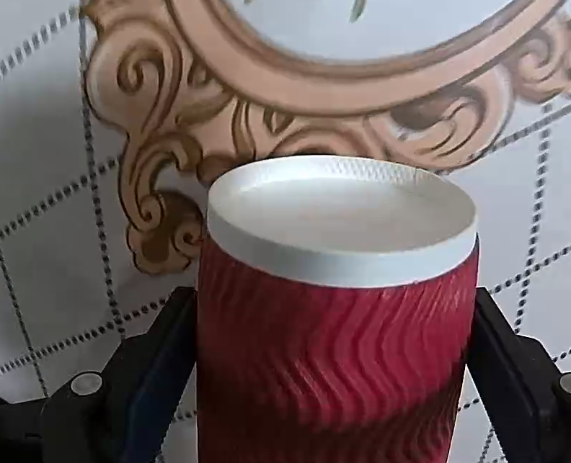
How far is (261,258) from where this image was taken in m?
0.080

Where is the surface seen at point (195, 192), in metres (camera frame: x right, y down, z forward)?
(-0.028, -0.012, 0.137)

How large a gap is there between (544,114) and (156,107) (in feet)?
0.408

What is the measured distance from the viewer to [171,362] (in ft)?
0.304

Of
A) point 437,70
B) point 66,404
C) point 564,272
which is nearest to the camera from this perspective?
point 66,404

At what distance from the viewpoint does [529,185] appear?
0.132 metres

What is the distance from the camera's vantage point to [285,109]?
4.99 inches

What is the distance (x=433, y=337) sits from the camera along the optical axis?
0.083 m

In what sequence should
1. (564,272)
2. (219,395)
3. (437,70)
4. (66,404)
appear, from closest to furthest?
1. (66,404)
2. (219,395)
3. (437,70)
4. (564,272)

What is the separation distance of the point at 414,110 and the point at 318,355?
0.082 m

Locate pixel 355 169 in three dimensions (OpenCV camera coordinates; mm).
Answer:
(19, -17, 123)

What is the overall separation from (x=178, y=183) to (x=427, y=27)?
0.090 m

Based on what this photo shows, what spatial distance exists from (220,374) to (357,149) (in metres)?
0.076

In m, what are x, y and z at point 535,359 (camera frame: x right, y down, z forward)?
(0.052, 0.029, 0.081)

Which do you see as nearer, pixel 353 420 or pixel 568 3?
pixel 353 420

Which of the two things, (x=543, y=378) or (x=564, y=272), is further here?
(x=564, y=272)

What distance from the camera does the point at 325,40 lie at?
11.9cm

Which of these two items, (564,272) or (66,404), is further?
(564,272)

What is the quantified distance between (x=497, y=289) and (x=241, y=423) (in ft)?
0.341

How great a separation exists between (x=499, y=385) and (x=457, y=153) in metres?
0.075

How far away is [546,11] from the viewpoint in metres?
0.112

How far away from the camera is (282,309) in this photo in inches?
3.09

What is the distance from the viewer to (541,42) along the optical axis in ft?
0.379
